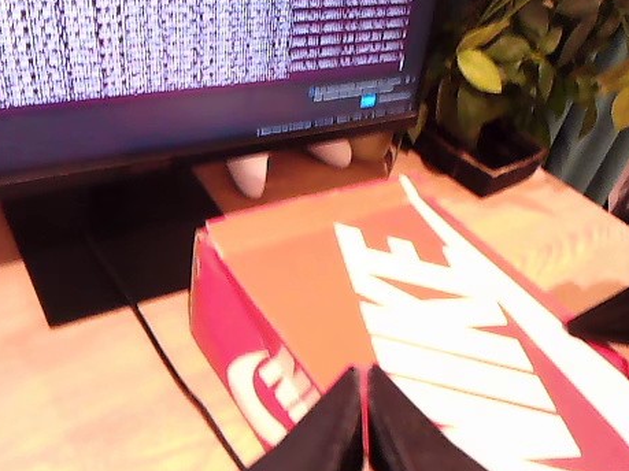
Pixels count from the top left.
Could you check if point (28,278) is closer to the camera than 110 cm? Yes.
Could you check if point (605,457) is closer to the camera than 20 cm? No.
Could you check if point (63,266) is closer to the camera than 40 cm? No.
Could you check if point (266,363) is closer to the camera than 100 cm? Yes.
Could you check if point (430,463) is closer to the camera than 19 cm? Yes.
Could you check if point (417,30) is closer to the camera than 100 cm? Yes.
